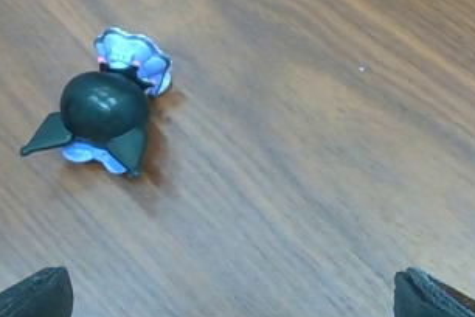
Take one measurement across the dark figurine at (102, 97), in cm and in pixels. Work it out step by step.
True size: about 5.6 cm
Edge pixels: (80, 162), (125, 31)
Size in the image = sqrt((125 - 80)^2 + (162 - 31)^2) = 139 px
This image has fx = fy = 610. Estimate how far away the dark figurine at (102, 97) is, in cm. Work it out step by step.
Depth = focal length * true size / size in the image = 610 * 5.6 / 139 = 24.6 cm
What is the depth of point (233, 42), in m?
0.27
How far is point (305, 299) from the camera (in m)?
0.24
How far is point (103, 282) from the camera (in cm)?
24.7
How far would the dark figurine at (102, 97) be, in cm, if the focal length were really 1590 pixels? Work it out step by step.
Depth = focal length * true size / size in the image = 1590 * 5.6 / 139 = 64.1 cm
